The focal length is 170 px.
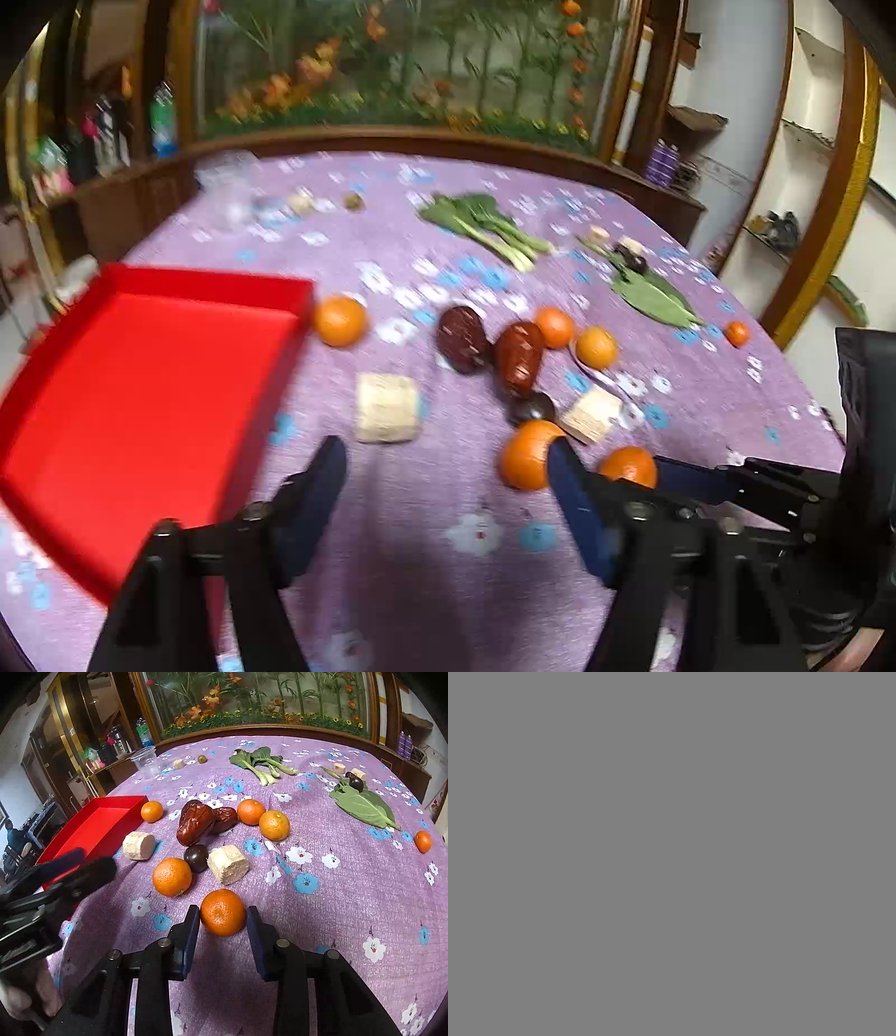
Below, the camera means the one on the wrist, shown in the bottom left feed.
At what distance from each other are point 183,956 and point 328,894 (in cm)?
12.7

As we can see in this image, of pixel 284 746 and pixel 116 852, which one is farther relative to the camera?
pixel 284 746

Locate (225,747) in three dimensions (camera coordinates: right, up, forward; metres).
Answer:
(0.012, 0.388, 0.467)

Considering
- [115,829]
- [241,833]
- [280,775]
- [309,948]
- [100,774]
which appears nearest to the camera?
[309,948]

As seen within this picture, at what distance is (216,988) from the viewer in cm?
10.0

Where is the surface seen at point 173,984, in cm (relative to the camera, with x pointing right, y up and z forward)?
(-3.7, -9.2, 10.7)

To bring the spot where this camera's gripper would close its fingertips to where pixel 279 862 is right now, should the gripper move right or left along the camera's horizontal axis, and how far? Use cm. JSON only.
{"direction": "right", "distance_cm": 5.0}

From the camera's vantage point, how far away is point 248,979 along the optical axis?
10.1 cm

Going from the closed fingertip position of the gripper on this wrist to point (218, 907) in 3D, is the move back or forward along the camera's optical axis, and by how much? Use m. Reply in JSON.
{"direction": "back", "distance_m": 0.018}

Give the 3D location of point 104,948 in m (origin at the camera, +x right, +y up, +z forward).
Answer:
(-0.120, -0.086, 0.131)

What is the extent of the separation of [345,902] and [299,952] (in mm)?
89

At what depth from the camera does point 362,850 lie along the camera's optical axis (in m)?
0.15

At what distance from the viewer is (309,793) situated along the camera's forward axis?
0.22m

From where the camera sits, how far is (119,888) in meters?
0.18

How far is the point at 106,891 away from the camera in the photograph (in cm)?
17.9

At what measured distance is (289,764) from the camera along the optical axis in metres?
0.31

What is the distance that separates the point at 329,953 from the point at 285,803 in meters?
0.18

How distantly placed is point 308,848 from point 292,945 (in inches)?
4.77

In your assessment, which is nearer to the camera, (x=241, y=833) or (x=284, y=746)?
(x=241, y=833)

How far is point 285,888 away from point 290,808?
0.12 metres

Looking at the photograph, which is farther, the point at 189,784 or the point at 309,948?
the point at 189,784

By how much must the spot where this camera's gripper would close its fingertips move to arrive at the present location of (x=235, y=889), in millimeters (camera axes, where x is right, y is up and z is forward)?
(11, 15, 22)

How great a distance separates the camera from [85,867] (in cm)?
8.3

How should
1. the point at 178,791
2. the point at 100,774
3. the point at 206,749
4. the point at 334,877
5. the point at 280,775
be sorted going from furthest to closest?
the point at 100,774 → the point at 206,749 → the point at 178,791 → the point at 280,775 → the point at 334,877

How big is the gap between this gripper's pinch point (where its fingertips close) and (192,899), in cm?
3.7

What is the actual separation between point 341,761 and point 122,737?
1950mm

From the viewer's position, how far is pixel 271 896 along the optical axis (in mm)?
133
